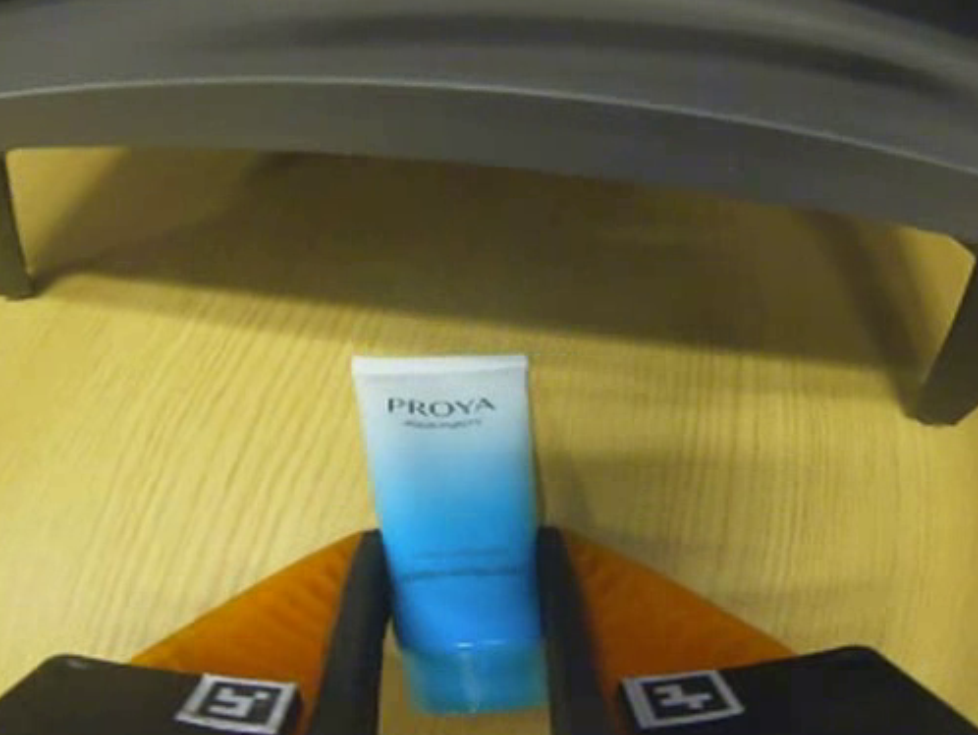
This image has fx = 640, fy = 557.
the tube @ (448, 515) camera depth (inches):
5.0
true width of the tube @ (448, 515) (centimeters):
3.4
